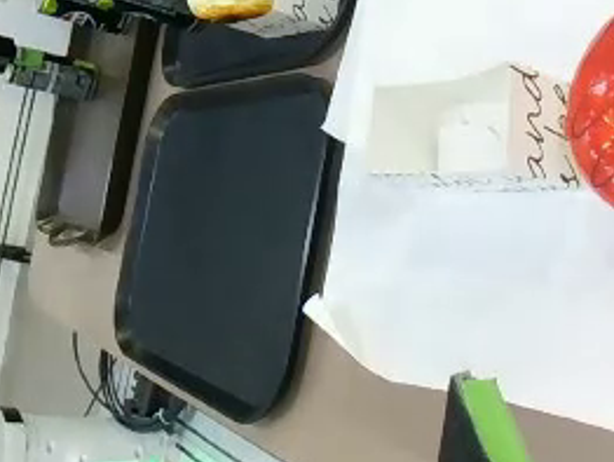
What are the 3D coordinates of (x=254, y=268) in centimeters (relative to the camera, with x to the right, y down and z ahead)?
(-4.0, 2.9, 65.6)

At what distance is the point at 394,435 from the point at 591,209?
186 millimetres

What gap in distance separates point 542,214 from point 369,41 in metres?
0.170

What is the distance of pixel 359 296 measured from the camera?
49.7 centimetres

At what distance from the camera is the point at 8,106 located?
149.72 inches

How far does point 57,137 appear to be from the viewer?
1.161m

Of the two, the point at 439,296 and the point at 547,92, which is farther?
the point at 439,296

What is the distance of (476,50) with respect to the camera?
451 millimetres

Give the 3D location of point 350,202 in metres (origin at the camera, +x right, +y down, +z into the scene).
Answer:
(0.026, -0.017, 0.511)

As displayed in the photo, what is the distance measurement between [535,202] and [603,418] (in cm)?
11.6

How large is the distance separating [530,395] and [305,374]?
0.216m

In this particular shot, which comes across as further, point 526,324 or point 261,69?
point 261,69

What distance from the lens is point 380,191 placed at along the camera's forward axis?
19.82 inches

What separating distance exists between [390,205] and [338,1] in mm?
194

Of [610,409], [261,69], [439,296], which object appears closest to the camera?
[610,409]

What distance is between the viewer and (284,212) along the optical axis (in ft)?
2.087

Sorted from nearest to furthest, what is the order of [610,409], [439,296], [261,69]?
1. [610,409]
2. [439,296]
3. [261,69]

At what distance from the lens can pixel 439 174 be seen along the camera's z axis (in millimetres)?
451

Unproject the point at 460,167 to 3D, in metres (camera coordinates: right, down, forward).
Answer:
(0.079, -0.031, 0.432)

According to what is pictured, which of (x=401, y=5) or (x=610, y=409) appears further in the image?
(x=401, y=5)

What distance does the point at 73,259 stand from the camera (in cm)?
102.3

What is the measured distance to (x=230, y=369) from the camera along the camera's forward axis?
66.1 cm

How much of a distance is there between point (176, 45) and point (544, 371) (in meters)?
0.591
